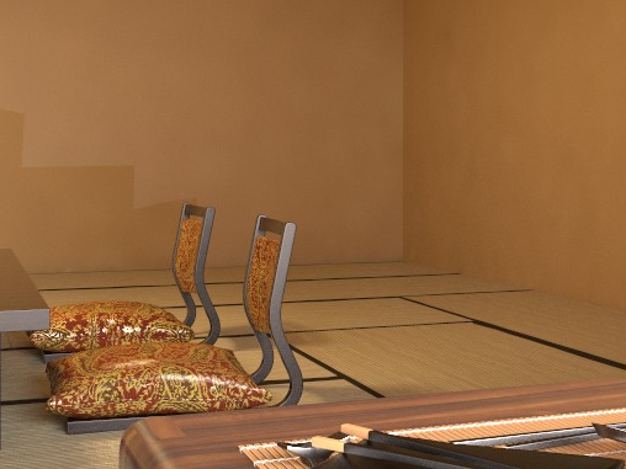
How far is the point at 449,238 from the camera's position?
7139 millimetres

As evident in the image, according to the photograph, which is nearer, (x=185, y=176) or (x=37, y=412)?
(x=37, y=412)

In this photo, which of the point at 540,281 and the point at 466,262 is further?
the point at 466,262

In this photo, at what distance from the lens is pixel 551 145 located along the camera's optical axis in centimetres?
583

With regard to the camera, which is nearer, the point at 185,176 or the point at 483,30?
the point at 483,30

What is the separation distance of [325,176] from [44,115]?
192cm

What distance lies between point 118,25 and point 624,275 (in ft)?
12.4

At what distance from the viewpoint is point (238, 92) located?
7487 mm

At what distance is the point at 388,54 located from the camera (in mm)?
7796

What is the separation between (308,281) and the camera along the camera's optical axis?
6.62 m

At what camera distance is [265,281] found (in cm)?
331

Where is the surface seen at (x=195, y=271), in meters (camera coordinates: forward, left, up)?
(4.11, 0.43, -0.13)

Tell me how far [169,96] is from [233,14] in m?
0.72

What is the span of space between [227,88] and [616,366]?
4.29 m

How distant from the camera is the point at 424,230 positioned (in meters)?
7.53

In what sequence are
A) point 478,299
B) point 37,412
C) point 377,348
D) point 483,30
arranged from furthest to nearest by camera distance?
point 483,30 > point 478,299 > point 377,348 > point 37,412

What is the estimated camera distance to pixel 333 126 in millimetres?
7703

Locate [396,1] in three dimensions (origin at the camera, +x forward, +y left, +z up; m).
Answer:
(7.79, -0.60, 1.68)

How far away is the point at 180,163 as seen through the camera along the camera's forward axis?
7.40 metres

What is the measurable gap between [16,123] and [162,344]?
4114 millimetres

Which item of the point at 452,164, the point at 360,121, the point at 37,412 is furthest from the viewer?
the point at 360,121

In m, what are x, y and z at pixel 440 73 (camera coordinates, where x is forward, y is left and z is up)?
(7.21, -0.85, 1.08)

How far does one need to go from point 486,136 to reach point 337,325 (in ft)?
7.37
